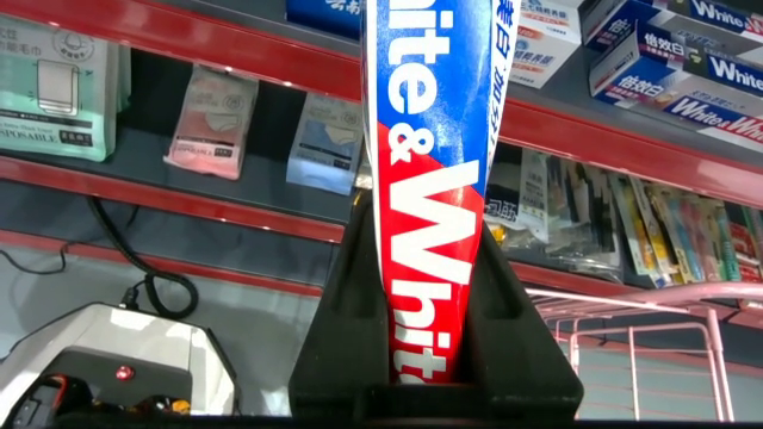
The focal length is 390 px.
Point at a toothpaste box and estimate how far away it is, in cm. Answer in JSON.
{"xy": [669, 79], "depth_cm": 31.3}
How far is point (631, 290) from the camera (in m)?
0.79
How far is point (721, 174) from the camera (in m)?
0.37
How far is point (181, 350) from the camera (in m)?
0.81
